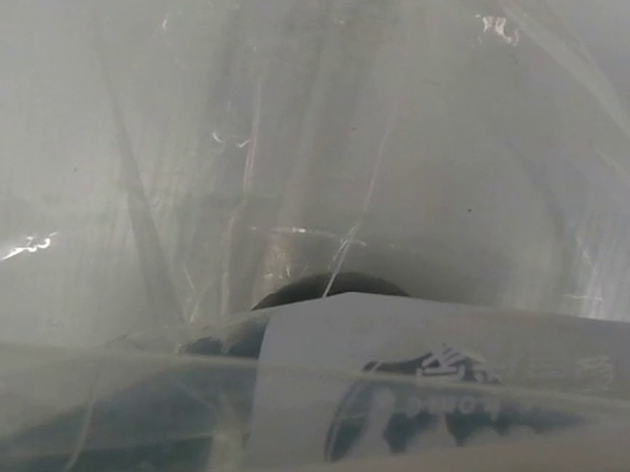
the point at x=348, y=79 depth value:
17.3 centimetres
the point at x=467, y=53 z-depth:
16.5 centimetres
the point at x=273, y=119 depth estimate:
18.0 centimetres
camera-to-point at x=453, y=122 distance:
16.7 centimetres
